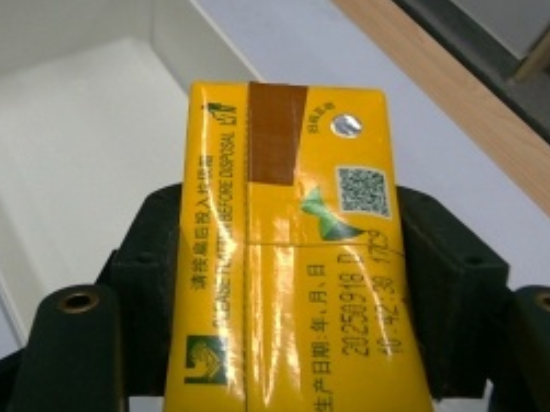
Estimate the distance from the camera to the yellow carton at 296,257.
Answer: approximately 3.4 in
Estimate the distance from the camera to pixel 336,165.
Answer: approximately 3.7 in
Estimate the distance from the camera to pixel 185,242.
Answer: approximately 3.4 in
Estimate the distance from the camera to pixel 73,108.
Answer: approximately 15.1 in
Estimate the distance from the camera to pixel 342,189.
Answer: approximately 3.6 in
Estimate the distance from the camera to pixel 233,104.
Answer: approximately 3.9 in
What is the depth value of pixel 119,290?
Answer: approximately 2.8 in
